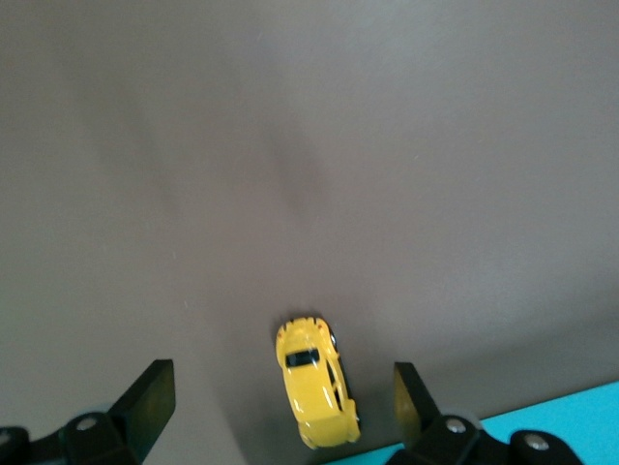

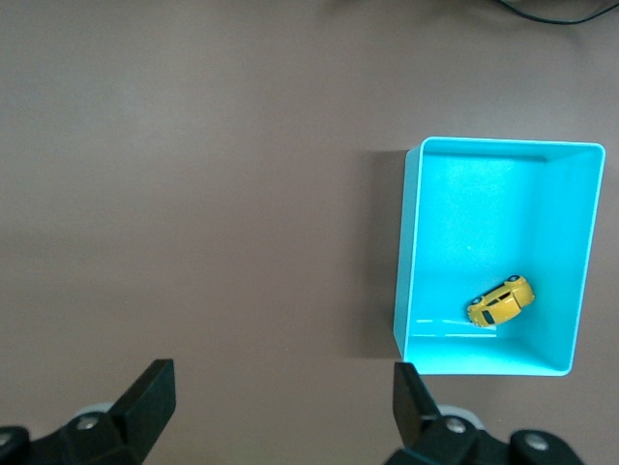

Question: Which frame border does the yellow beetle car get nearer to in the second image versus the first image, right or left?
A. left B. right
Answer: B. right

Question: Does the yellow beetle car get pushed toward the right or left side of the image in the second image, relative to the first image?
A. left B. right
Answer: B. right

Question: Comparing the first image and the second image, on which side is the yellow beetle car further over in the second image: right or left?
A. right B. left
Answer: A. right

